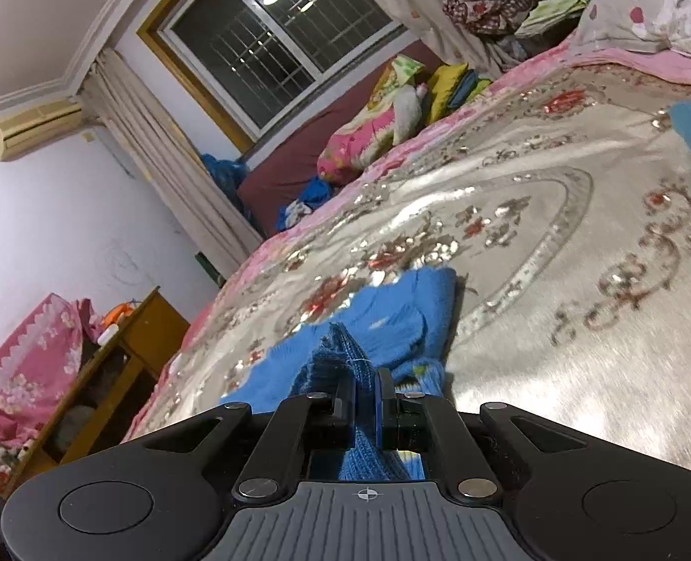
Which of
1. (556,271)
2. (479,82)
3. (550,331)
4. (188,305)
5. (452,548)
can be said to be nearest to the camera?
(452,548)

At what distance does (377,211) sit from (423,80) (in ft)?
4.552

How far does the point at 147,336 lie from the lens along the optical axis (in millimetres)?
1529

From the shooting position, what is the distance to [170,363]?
1.123 m

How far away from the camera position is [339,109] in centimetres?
206.3

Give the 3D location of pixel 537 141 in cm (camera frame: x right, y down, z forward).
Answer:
(29.9, -22.2, 50.6)

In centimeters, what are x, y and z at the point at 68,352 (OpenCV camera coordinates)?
(-136.7, 33.8, 144.7)

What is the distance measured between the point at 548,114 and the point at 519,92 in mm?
229

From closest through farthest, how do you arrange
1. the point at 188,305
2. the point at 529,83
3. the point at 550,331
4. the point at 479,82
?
the point at 550,331 < the point at 529,83 < the point at 479,82 < the point at 188,305

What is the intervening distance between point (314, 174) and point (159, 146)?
1.170 metres

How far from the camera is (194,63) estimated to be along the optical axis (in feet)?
7.580

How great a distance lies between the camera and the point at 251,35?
2.171 m

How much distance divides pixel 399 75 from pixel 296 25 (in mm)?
1018

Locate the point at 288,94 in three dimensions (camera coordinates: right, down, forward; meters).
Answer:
(-0.409, -1.292, 2.369)

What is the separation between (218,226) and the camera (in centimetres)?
244.2

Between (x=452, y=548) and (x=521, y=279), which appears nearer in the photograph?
(x=452, y=548)

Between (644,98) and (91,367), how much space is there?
183.5cm

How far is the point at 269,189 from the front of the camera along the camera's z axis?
7.883 feet

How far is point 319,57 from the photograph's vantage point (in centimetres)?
218.1

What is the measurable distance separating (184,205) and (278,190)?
687 millimetres

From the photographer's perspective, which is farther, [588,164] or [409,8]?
[409,8]

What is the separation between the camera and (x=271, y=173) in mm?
2367

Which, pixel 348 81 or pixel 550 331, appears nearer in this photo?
pixel 550 331
